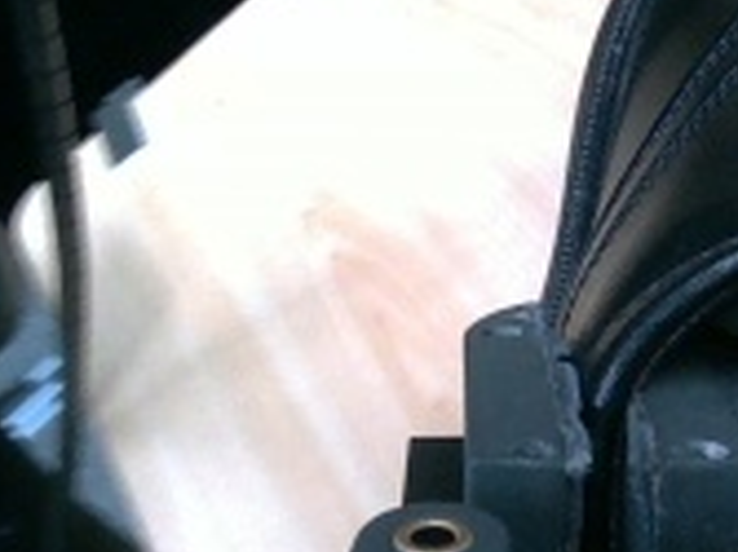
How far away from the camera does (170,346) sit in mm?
428

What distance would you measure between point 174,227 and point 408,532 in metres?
0.400

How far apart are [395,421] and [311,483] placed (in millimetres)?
39

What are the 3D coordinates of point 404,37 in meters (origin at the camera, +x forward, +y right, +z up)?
(0.446, 0.017, 0.108)

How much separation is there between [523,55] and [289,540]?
0.717ft

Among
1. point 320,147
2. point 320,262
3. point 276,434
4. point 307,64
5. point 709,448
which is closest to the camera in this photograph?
point 709,448

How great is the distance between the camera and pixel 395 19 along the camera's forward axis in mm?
453

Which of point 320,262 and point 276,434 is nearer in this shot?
point 276,434

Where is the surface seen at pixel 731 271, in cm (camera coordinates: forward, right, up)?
(8.6, 3.3, 0.0)

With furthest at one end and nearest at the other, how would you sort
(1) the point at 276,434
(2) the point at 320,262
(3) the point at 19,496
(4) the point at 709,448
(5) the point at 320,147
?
1. (3) the point at 19,496
2. (5) the point at 320,147
3. (2) the point at 320,262
4. (1) the point at 276,434
5. (4) the point at 709,448

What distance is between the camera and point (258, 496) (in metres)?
0.369

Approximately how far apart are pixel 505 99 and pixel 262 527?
0.645 feet

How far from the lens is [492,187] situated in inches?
15.01

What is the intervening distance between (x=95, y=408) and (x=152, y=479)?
2.03 inches

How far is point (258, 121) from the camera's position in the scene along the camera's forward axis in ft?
1.533

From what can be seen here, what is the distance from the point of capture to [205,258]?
17.43 inches

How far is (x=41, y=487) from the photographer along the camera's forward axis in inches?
20.04

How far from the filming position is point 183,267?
447mm

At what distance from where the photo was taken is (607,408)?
0.089 m

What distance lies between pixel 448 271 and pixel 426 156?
0.058 m

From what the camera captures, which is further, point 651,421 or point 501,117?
point 501,117

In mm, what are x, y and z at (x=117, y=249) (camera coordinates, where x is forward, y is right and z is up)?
(474, -117, 12)

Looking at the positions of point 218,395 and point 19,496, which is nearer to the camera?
point 218,395
